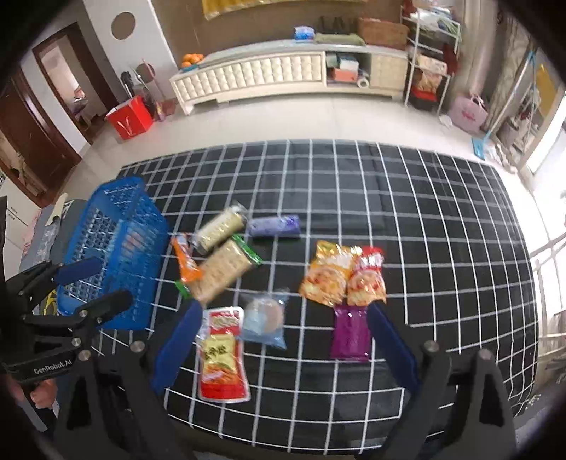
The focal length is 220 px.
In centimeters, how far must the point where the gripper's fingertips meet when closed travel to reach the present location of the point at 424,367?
8.9

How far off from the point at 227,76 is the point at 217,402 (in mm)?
1706

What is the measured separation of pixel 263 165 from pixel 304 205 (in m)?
0.13

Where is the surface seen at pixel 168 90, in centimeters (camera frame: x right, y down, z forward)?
(-110.1, -143.5, 148.1)

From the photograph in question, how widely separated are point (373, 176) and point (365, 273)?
20.0 cm

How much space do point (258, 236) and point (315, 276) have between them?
0.11 metres

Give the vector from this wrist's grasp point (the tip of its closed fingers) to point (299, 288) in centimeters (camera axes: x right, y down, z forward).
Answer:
(2.2, 3.3, 17.8)

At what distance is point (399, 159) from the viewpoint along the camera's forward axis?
1.290ft

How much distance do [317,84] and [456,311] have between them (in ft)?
5.07

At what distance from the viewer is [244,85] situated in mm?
1258

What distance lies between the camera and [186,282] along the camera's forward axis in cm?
31.5

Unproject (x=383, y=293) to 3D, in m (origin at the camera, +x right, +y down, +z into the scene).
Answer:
(0.143, 0.077, 0.282)

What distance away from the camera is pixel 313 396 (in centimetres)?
23.4

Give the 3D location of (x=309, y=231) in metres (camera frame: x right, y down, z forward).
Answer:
(0.040, -0.013, 0.346)

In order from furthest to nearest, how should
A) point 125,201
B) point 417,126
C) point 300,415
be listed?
1. point 417,126
2. point 125,201
3. point 300,415

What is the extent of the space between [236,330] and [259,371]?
6.8cm

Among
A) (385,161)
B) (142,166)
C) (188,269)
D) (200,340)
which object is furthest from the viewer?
(142,166)

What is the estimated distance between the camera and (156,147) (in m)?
1.34

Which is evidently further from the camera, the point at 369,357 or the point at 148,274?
the point at 148,274

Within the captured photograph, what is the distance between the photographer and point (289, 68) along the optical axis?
1125 mm

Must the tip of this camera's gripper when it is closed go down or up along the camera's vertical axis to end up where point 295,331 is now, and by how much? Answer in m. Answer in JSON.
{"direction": "down", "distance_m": 0.089}

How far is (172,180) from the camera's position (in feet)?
1.49

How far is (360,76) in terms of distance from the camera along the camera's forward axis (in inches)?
43.99

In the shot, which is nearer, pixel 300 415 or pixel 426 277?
pixel 300 415

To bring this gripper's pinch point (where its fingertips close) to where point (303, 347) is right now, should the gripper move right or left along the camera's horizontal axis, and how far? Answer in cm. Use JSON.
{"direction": "right", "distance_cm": 2.6}

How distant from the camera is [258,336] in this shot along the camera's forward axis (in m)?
0.26

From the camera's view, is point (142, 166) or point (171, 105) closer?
point (142, 166)
